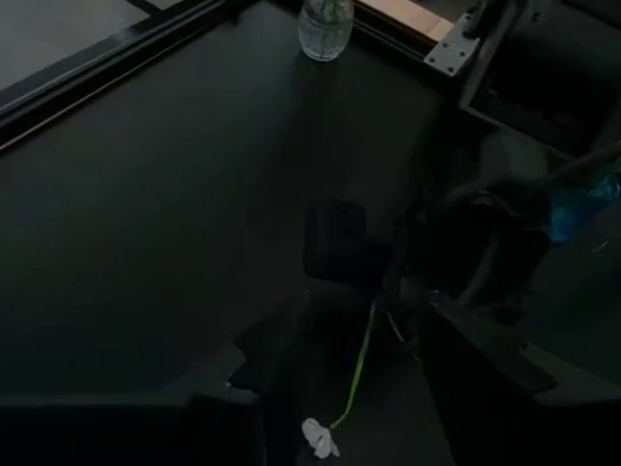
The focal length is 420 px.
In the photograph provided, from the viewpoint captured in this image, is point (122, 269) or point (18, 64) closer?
point (122, 269)

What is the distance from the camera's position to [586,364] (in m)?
0.406

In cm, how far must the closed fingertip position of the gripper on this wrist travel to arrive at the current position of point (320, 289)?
29.9

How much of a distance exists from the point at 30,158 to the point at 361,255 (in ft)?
1.162

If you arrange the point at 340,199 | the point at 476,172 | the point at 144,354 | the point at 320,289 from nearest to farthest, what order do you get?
the point at 476,172
the point at 144,354
the point at 320,289
the point at 340,199

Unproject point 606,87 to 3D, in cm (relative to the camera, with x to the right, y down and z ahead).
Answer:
(15.6, -7.7, 21.4)

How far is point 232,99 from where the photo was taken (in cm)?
52.7

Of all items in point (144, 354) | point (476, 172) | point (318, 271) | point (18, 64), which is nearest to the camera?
point (476, 172)

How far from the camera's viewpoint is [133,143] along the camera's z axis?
1.522 ft

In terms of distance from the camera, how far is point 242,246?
0.416 metres

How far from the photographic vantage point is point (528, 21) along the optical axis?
21.6 centimetres

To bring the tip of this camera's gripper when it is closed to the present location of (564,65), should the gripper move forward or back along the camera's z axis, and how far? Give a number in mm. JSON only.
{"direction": "forward", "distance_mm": 106}

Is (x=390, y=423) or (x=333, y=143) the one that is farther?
(x=333, y=143)

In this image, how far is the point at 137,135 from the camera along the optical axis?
471 millimetres

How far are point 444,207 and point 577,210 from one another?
1.091 feet

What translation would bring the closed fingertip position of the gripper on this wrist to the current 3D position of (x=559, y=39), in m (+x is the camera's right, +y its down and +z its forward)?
(0.116, -0.122, 0.105)

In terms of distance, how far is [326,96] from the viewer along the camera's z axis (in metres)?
0.560

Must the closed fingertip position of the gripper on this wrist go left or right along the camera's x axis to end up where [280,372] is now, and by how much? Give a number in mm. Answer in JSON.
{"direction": "left", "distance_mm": 20}

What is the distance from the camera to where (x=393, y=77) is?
610mm

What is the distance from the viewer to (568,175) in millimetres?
192

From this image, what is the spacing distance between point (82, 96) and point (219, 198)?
206 mm

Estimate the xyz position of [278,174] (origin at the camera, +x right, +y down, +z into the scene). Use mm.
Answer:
(-35, -66, 474)

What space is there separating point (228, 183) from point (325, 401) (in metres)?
0.244

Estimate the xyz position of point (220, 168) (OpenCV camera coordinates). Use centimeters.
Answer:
(-9.8, -7.0, 46.5)

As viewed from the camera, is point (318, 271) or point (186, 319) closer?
point (318, 271)

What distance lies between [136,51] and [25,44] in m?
1.572

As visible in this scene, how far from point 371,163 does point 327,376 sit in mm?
260
